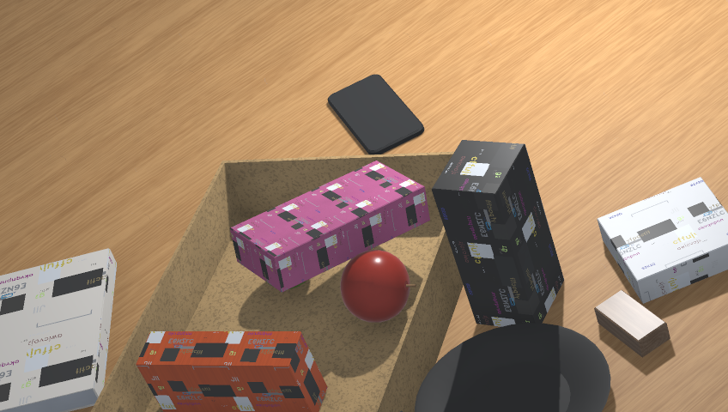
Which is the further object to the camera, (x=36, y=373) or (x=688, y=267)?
(x=36, y=373)

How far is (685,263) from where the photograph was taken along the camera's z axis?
1772 millimetres

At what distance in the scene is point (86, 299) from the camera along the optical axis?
2.00 metres

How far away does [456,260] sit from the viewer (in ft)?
5.84

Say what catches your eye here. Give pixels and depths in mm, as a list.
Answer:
- block [632,323]: 1738 mm
- box [499,233]: 1726 mm

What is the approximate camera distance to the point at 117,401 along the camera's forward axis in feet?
5.96

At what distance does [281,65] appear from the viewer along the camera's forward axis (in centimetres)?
230.6

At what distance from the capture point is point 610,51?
2130 millimetres

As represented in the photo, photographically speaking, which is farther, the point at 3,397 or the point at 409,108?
the point at 409,108

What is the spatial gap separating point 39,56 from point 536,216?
97.0cm

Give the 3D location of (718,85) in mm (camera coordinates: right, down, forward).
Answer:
(392, -133, 2022)

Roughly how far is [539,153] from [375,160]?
0.646 ft

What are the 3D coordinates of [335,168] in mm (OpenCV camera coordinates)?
(-31, -41, 1998)

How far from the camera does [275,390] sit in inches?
69.58

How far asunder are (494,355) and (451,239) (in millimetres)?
122

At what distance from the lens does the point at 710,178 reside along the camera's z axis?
6.246ft

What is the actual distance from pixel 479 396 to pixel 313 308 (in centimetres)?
24.8

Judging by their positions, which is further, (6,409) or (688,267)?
(6,409)
